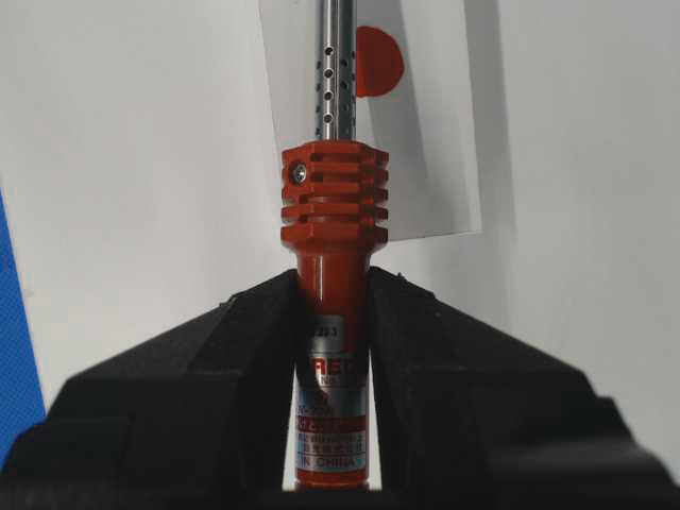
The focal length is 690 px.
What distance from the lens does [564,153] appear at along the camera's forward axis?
0.209 metres

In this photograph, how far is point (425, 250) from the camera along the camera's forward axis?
8.38 inches

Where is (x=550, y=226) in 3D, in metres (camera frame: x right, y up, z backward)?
(0.066, 0.012, -0.212)

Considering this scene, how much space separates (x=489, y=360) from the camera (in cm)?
8.9

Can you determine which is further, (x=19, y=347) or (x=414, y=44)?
(x=19, y=347)

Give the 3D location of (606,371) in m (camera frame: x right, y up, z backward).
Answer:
(0.085, -0.034, -0.217)

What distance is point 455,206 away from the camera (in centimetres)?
19.9

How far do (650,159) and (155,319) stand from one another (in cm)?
16.0

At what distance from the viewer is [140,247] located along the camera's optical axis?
21.3cm

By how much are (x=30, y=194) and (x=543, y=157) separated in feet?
0.515

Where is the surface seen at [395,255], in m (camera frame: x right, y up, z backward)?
(0.019, 0.003, -0.213)

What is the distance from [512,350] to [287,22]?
0.126m

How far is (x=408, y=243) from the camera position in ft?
0.697

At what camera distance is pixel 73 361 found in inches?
8.61

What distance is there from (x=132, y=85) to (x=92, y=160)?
26mm

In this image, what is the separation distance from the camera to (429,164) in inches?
7.71

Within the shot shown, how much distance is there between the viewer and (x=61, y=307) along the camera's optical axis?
21.6cm

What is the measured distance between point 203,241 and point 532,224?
0.332 feet

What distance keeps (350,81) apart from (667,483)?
11.3cm
